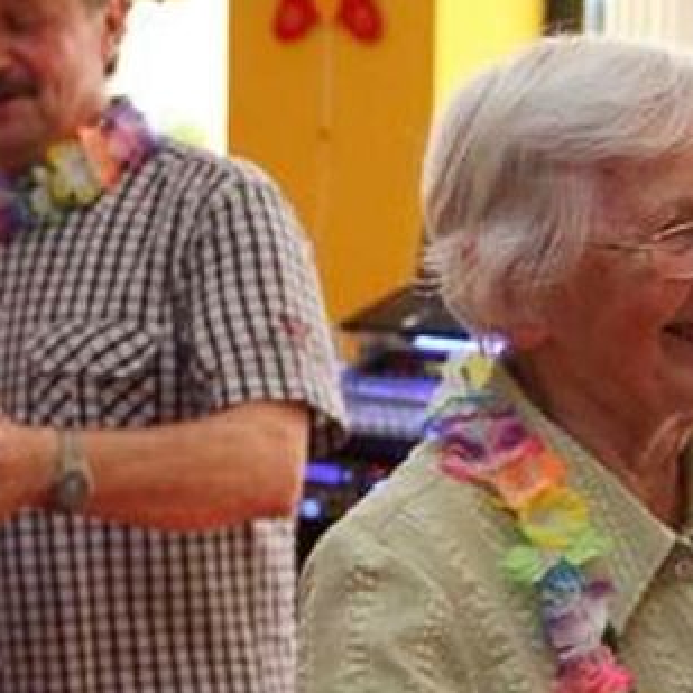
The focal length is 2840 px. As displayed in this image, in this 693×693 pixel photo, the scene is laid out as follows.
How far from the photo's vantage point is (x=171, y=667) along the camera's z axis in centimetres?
310

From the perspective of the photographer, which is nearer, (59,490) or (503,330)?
(503,330)

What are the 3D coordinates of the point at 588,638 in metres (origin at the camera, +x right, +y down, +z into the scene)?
(0.16, 0.19, 1.87)

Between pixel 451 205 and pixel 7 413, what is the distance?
1171mm

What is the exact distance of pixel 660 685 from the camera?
1.93 m

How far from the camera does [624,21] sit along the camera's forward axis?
5.93 meters

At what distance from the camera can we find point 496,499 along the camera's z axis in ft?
6.35

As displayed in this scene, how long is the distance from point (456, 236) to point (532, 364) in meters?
0.11

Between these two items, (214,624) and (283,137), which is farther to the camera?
(283,137)

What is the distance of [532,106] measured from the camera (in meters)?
1.97

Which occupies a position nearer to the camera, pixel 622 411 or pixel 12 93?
pixel 622 411

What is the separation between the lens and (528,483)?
1.95 m

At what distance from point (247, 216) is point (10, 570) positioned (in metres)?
0.46

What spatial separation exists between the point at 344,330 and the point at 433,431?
3.09 m

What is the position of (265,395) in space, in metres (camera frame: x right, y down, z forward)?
(-0.09, 0.05, 3.04)

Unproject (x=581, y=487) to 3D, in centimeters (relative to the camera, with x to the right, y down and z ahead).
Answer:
(16, 10, 197)

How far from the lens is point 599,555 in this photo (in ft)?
6.29

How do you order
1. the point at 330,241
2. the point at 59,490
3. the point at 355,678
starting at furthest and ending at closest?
1. the point at 330,241
2. the point at 59,490
3. the point at 355,678

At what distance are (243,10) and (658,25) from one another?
876 mm

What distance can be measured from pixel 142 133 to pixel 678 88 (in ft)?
4.39

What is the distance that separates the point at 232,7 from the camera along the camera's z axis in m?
5.68

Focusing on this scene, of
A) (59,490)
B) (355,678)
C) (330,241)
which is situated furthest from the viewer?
(330,241)

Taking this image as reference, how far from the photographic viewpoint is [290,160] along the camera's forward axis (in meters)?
5.64
